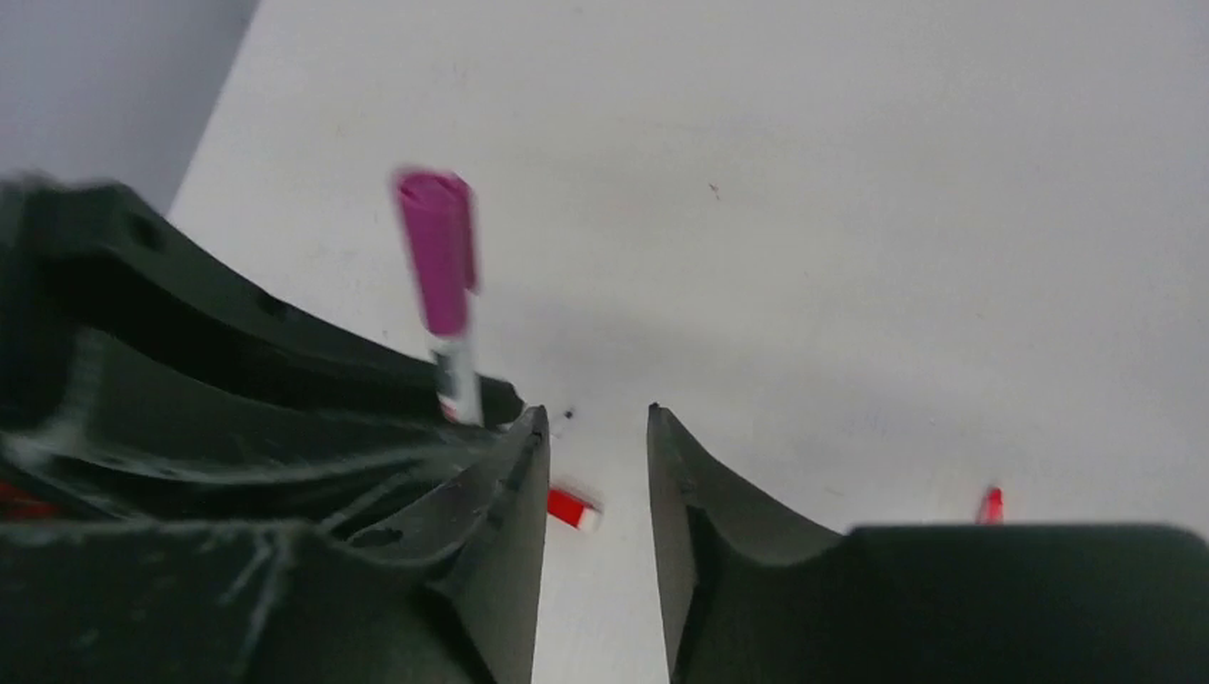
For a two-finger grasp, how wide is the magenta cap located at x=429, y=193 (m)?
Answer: 0.012
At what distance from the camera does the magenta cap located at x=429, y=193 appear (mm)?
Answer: 108
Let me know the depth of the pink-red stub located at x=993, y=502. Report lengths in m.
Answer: 0.262
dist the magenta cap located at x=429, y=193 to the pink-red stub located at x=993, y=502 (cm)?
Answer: 26.7
